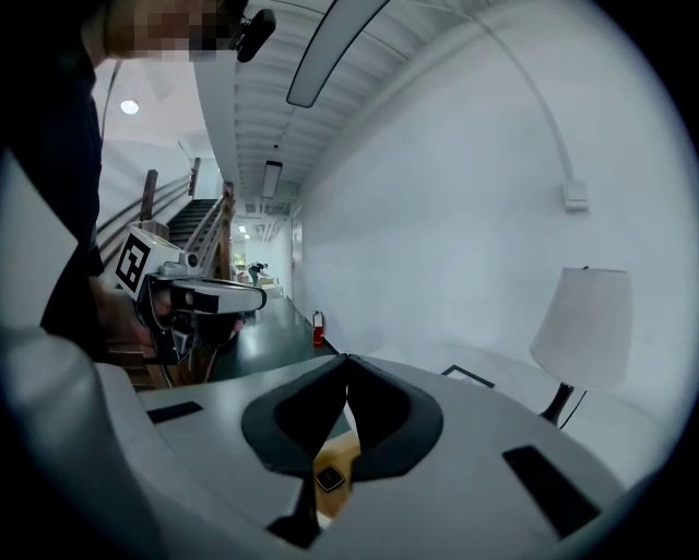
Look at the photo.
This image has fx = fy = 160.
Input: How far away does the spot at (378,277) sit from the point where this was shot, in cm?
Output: 111.9 cm
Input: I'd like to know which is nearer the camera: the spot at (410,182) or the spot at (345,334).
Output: the spot at (410,182)
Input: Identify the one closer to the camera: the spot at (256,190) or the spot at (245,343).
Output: the spot at (245,343)
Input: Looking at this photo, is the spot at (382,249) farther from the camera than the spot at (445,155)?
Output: yep
